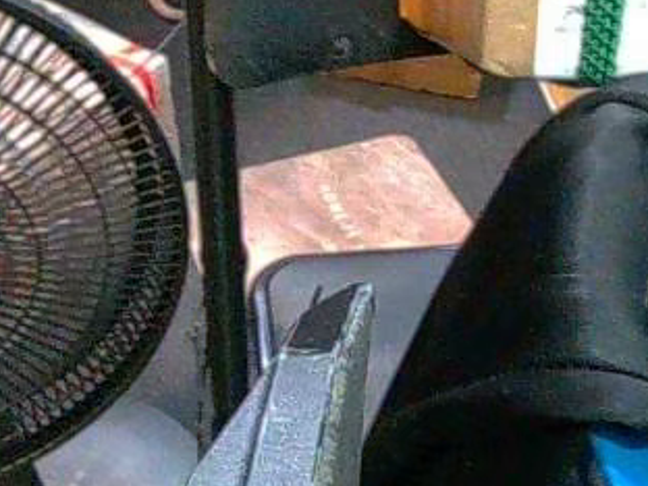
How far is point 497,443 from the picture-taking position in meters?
0.178

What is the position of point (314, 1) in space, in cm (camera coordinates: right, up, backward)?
(-0.3, 11.3, -38.7)

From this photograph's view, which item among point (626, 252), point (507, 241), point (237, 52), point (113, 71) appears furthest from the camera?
point (113, 71)

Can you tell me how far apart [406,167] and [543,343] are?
40.73 inches

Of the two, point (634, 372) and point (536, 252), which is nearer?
point (634, 372)

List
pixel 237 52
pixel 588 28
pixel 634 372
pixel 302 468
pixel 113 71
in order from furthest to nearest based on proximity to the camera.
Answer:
1. pixel 113 71
2. pixel 237 52
3. pixel 588 28
4. pixel 634 372
5. pixel 302 468

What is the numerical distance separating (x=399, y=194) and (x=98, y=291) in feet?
2.208

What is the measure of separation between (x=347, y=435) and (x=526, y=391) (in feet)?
0.300

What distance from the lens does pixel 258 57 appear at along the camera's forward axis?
0.391 metres

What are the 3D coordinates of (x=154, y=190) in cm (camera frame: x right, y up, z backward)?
(-10.0, 3.3, -51.8)

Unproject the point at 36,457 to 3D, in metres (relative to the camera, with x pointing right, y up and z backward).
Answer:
(-0.183, -0.138, -0.568)

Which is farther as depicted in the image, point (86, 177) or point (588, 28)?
point (86, 177)

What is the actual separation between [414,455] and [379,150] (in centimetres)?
102.8

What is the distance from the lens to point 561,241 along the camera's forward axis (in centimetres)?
19.2

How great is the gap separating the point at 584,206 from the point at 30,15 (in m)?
0.344

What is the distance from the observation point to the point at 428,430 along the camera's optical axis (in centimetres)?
20.2

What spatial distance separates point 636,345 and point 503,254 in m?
0.053

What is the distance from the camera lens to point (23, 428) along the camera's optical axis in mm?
560

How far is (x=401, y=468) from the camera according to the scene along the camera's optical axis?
0.220m

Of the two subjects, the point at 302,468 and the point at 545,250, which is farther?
the point at 545,250

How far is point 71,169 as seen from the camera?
1.617 ft

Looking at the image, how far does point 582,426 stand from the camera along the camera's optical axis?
0.157 metres

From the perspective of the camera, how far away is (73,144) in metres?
0.487
